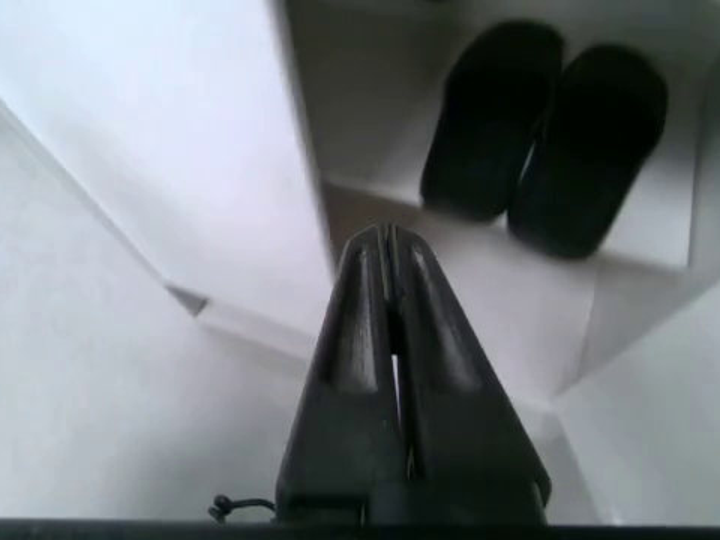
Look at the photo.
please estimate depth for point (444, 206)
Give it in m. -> about 0.420 meters
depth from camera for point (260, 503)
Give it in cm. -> about 67.9 centimeters
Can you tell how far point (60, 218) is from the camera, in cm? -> about 96.0 centimeters
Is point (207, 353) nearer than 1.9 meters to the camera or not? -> yes
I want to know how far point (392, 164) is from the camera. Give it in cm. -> about 45.0 centimeters
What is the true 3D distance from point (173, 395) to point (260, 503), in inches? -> about 8.8 inches
